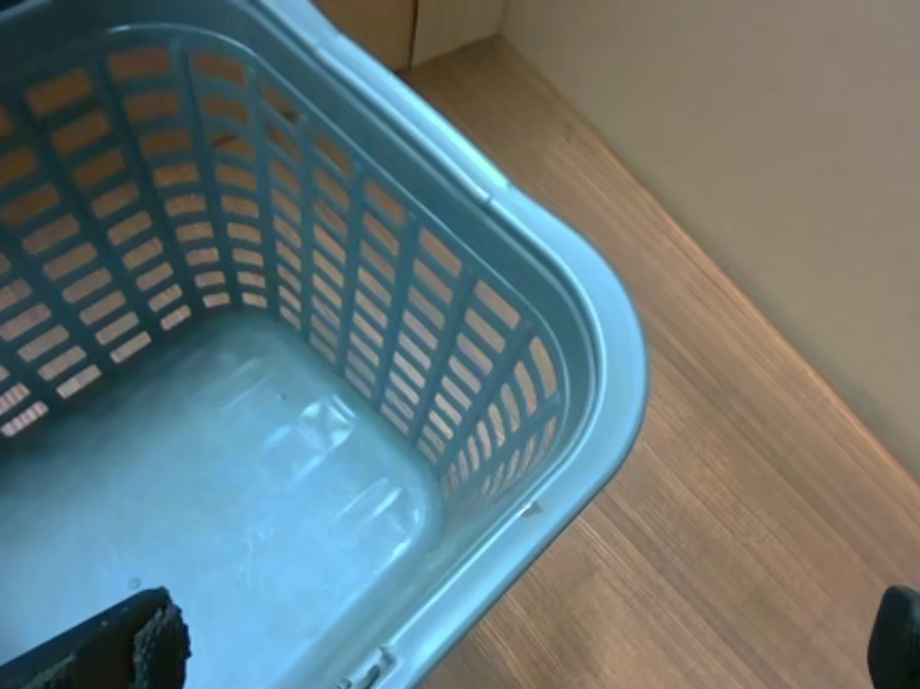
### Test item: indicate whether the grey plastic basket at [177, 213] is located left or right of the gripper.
My answer: left.

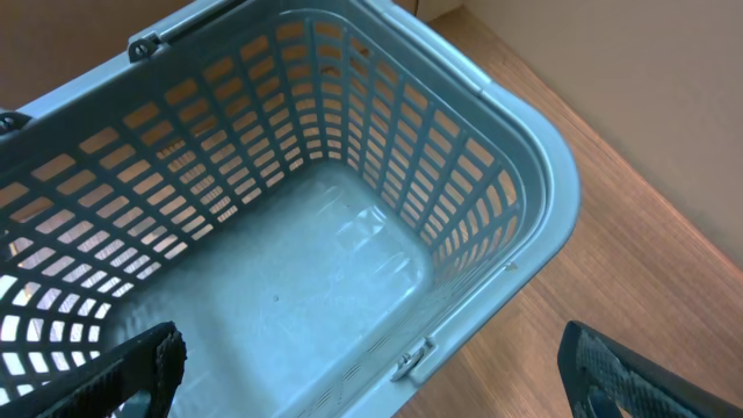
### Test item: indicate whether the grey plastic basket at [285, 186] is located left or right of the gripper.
My answer: left.

